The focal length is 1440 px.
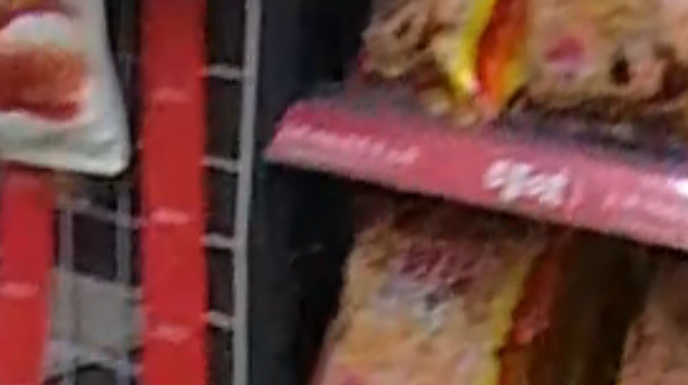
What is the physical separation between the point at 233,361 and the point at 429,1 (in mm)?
277

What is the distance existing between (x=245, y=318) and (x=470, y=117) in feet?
0.71

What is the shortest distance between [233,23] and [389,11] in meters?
0.10

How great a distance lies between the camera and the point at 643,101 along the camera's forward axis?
28.93 inches

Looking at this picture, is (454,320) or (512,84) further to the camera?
(454,320)

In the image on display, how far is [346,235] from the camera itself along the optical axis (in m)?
0.93

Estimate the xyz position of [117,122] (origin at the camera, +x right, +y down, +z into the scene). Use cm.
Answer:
(-14.5, -4.5, 92.1)

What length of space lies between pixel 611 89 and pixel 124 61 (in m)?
0.30

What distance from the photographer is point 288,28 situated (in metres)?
0.85

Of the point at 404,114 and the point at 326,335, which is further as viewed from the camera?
the point at 326,335

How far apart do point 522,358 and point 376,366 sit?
9.3cm

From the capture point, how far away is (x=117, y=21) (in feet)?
2.72

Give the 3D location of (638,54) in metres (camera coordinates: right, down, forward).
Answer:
(0.146, -0.069, 0.719)

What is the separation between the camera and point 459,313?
887 millimetres

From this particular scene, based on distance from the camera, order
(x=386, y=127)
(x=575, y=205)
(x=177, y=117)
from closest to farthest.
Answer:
(x=575, y=205) → (x=386, y=127) → (x=177, y=117)

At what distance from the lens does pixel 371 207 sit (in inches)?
35.95

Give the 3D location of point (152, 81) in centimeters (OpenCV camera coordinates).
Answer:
(-12.0, -6.9, 90.0)

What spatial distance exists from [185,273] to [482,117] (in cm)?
26.9

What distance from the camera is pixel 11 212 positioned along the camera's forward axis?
1.04 meters

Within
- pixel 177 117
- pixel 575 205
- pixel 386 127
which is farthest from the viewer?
pixel 177 117

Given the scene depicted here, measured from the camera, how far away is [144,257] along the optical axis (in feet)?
3.16

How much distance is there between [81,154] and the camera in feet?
3.12

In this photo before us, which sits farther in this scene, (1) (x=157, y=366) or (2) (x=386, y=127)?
(1) (x=157, y=366)
